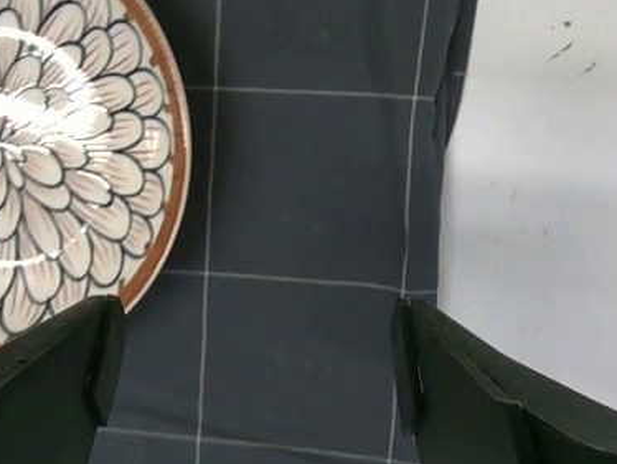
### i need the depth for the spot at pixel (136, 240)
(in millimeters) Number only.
294

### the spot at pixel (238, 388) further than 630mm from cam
no

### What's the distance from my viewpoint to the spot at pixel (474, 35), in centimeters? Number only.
29.1

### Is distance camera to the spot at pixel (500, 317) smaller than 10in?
no

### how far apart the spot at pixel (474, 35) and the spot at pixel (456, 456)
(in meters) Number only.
0.229

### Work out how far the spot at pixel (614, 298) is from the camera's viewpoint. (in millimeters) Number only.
306

